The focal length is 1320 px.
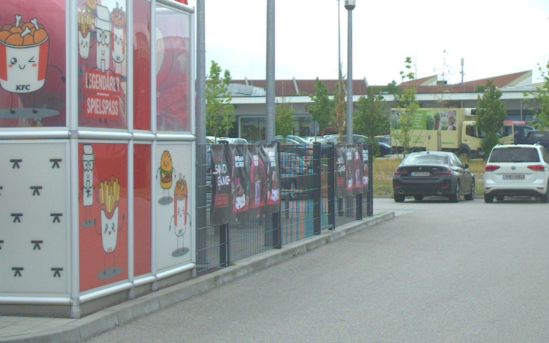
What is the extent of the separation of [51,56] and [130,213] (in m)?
1.59

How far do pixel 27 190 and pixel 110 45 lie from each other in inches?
51.8

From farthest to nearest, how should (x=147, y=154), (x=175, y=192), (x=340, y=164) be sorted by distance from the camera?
(x=340, y=164)
(x=175, y=192)
(x=147, y=154)

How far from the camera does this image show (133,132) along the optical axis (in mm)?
10511

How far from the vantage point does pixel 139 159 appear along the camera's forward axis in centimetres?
1065

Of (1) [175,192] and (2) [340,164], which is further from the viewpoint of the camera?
(2) [340,164]

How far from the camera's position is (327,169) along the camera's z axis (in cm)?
1818

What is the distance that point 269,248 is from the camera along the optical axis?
48.9 feet

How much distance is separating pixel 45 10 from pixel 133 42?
77 cm

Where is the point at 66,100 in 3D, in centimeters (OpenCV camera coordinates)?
(-164, -56, 1036)

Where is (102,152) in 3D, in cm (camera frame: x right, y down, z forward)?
(-129, -14, 990)

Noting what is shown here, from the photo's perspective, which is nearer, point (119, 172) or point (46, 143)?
point (46, 143)

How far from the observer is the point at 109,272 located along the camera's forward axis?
33.0 ft

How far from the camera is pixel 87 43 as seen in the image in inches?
379

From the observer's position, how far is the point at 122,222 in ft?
34.0

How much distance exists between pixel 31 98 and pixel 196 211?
118 inches

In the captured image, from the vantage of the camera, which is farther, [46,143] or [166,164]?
[166,164]

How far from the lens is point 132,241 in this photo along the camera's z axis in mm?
10588

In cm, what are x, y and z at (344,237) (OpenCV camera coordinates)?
(99, 93, 1861)

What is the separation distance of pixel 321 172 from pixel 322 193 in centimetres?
30

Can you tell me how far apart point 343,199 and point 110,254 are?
372 inches

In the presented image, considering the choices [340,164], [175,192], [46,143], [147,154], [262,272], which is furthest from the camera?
[340,164]

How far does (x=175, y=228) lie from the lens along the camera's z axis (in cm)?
1171
